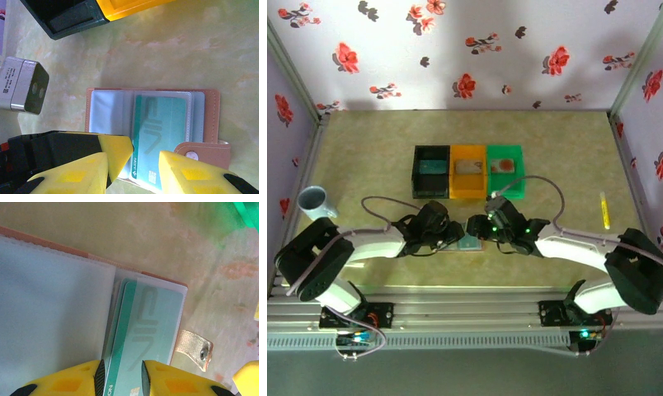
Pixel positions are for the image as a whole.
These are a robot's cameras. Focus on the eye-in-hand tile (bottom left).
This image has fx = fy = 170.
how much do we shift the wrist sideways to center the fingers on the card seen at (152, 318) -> 0.019 m right.
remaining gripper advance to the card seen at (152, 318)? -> 0.027 m.
